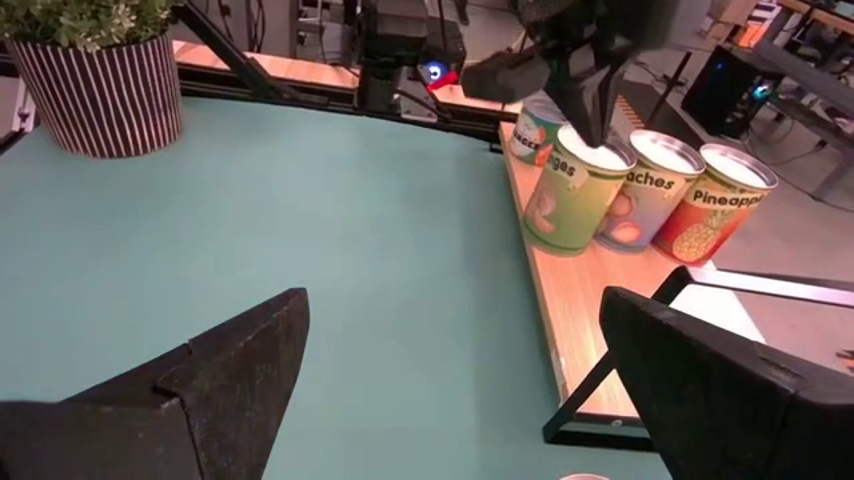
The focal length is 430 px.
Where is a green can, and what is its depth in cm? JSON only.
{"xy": [571, 187], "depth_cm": 36.8}
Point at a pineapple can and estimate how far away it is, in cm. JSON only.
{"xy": [715, 200], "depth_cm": 38.2}
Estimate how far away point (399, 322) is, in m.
0.362
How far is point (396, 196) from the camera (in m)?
0.484
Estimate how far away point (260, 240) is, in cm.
39.5
